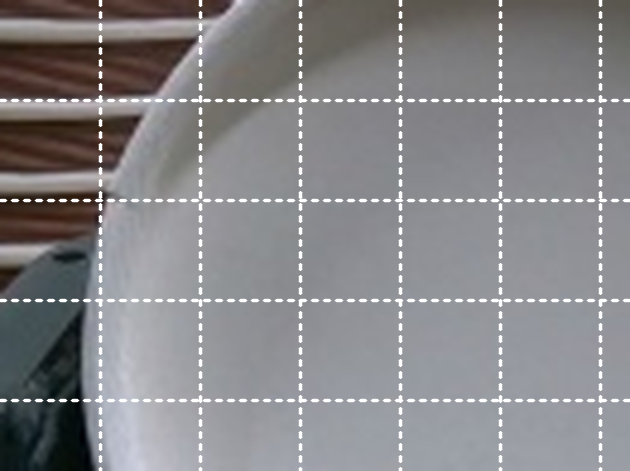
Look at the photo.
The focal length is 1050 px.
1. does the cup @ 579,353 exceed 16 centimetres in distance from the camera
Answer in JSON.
{"value": false}
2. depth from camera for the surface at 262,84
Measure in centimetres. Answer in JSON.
{"value_cm": 8.3}
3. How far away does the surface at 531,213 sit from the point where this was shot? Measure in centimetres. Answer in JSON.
{"value_cm": 8.3}
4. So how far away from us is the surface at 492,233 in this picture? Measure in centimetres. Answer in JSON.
{"value_cm": 8.3}
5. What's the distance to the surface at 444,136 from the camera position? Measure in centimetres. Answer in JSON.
{"value_cm": 8.4}
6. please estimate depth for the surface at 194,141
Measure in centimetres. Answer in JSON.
{"value_cm": 8.2}
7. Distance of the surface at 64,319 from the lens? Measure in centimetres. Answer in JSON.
{"value_cm": 8.7}
